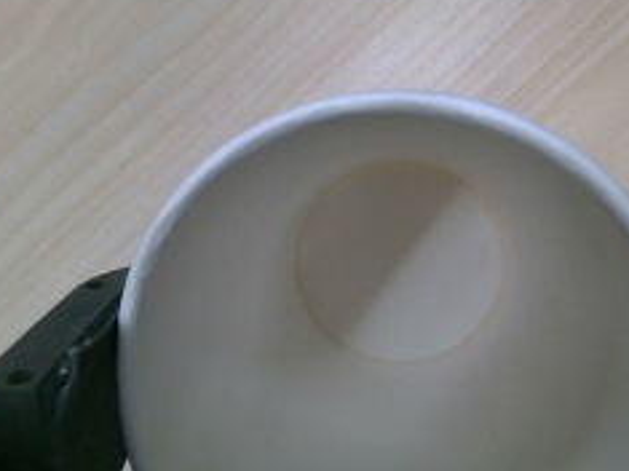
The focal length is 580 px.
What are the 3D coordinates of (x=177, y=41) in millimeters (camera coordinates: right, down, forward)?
(-44, -63, 191)

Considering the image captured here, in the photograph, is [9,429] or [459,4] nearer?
[9,429]

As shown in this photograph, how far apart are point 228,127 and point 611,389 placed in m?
0.139

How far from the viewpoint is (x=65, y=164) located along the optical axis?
18.8 centimetres

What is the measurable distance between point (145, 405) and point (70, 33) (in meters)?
0.159

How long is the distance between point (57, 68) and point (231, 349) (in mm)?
141

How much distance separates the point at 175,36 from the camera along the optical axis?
0.627 ft

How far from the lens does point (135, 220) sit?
0.184 m

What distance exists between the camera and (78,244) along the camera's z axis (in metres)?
0.184

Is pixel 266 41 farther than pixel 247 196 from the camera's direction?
Yes

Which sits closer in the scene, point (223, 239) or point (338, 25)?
point (223, 239)

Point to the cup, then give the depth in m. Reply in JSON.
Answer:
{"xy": [400, 341], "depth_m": 0.125}

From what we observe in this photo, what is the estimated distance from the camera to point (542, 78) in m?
0.179

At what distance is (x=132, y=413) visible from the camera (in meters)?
0.075

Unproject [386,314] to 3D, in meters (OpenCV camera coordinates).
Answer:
(0.015, 0.017, 0.123)

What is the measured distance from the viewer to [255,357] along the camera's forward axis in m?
0.100

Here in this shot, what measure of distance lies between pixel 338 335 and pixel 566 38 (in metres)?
0.122

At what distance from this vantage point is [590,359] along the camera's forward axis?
0.081m
